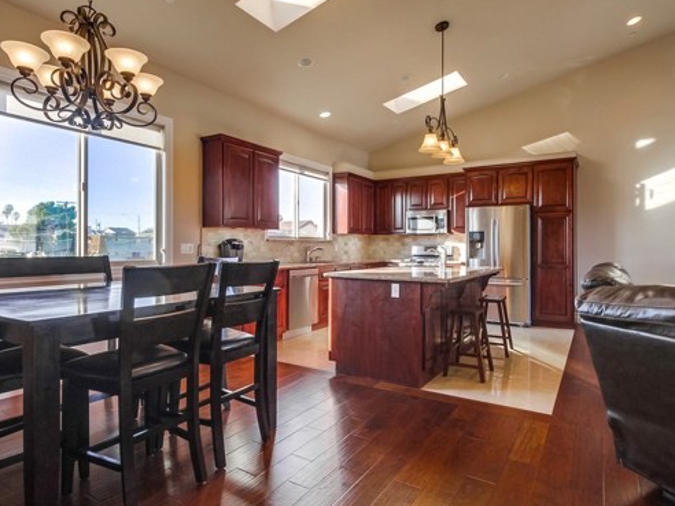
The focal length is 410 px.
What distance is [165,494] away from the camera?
1.84 m

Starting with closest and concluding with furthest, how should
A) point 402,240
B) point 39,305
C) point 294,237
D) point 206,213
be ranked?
point 39,305
point 206,213
point 294,237
point 402,240

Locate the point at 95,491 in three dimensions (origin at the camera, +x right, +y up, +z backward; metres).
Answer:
(-1.07, -1.06, -1.88)

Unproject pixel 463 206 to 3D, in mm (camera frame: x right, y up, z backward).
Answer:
(1961, 725, -6389)

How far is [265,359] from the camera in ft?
7.98

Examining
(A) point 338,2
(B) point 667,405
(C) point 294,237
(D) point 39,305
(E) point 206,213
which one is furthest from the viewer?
(C) point 294,237

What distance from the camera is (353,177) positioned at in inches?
263

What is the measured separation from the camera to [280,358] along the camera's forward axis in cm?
413

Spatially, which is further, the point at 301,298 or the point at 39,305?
the point at 301,298

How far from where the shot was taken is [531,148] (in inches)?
243

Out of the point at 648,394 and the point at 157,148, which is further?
the point at 157,148

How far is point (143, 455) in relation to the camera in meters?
2.19

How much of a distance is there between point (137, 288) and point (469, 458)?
179 cm

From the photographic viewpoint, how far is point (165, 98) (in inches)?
163

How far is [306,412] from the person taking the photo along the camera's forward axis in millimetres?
2749

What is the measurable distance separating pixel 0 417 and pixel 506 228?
549cm

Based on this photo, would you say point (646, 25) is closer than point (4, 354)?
No

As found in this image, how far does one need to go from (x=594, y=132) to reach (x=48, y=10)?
6.29 m

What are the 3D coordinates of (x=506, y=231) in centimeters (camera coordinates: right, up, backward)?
(233, 30, -560)

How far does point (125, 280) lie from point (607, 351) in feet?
6.24

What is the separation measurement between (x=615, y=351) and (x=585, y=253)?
4821 millimetres

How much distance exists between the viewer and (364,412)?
8.98 feet

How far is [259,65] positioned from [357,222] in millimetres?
3030
